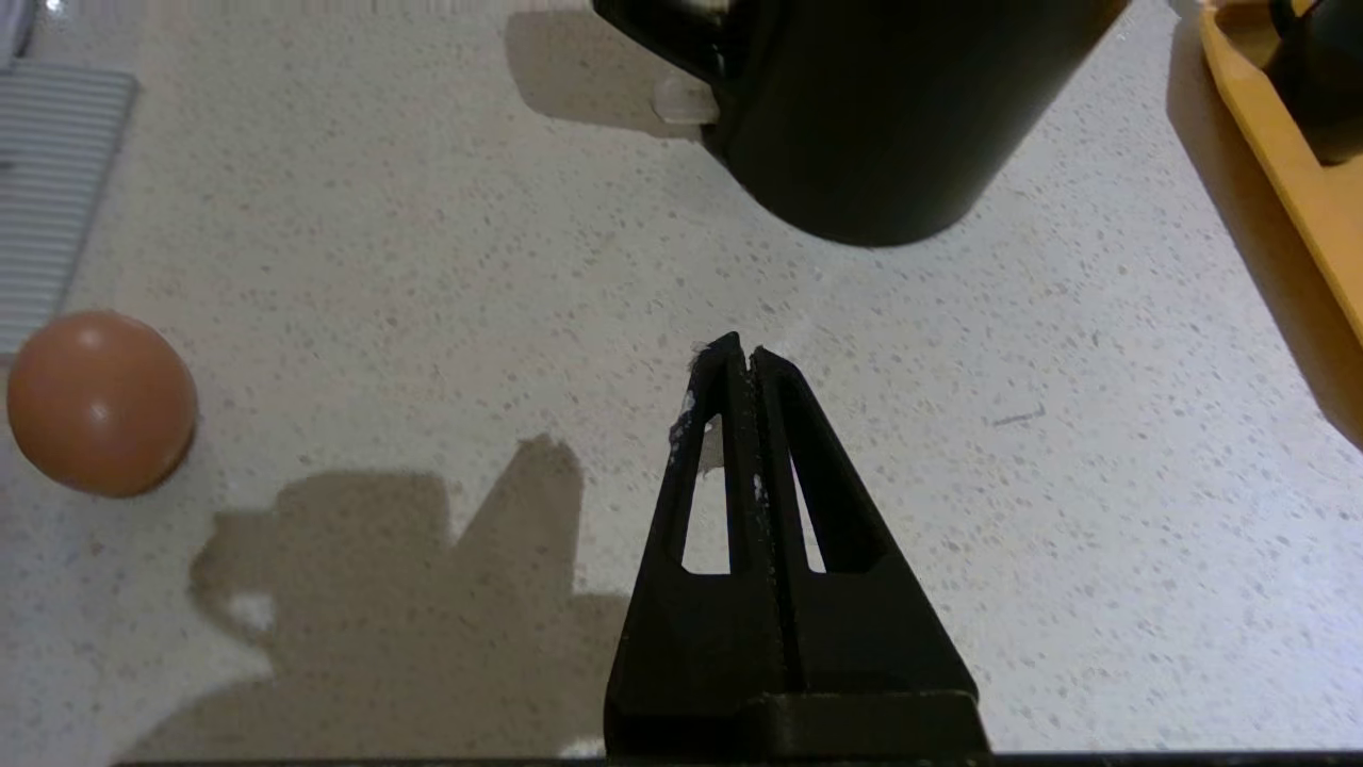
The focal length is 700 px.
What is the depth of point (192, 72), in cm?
28.9
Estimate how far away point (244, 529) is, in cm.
23.3
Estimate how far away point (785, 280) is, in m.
0.29
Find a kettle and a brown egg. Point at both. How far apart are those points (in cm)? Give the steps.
Kettle: at (896, 118), depth ~ 23.8 cm
Brown egg: at (102, 404), depth ~ 20.4 cm
Gap across the image ~ 26.2 cm
Depth gap = 23.8 - 20.4 = 3.4 cm
Total distance = sqrt(gap across the image**2 + depth gap**2) = sqrt(26.2**2 + 3.4**2) = 26.4 cm
